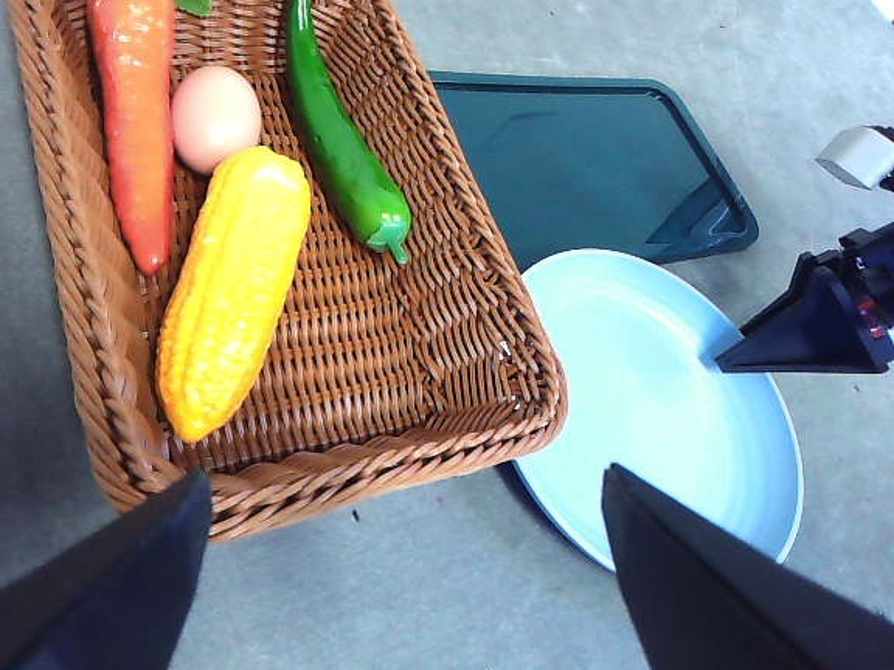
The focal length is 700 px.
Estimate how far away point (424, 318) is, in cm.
36.1
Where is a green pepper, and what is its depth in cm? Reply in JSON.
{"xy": [363, 193], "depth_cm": 35.6}
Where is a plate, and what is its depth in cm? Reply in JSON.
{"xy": [705, 433], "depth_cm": 42.3}
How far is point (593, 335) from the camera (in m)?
0.426
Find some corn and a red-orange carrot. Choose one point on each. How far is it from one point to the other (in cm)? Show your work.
Corn: pixel (227, 304), depth ≈ 28.0 cm
Red-orange carrot: pixel (129, 6), depth ≈ 32.2 cm
Offset in the image plane ≈ 14.7 cm
Depth offset = 32.2 - 28.0 = 4.2 cm
Total distance = √(offset in the image plane² + depth offset²) = √(14.7² + 4.2²) = 15.3 cm
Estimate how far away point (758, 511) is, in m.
0.406
